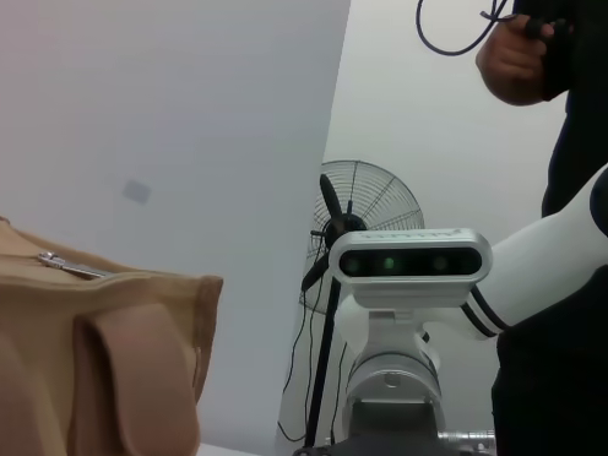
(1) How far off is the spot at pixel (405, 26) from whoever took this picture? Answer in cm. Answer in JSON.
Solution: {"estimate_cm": 242.7}
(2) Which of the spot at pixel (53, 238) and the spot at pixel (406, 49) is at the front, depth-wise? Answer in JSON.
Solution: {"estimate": "spot at pixel (53, 238)"}
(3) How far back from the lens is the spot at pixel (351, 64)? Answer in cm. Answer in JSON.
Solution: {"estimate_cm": 243.0}
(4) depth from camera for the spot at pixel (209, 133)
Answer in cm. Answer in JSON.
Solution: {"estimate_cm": 84.7}
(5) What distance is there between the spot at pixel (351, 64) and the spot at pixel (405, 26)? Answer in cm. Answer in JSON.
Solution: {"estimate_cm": 20.5}
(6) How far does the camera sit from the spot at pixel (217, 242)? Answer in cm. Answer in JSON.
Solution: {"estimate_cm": 85.4}
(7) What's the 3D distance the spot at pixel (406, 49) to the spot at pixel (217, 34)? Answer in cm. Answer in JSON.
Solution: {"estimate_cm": 168.3}
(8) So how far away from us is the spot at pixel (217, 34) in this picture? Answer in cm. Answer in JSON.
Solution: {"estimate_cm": 84.0}
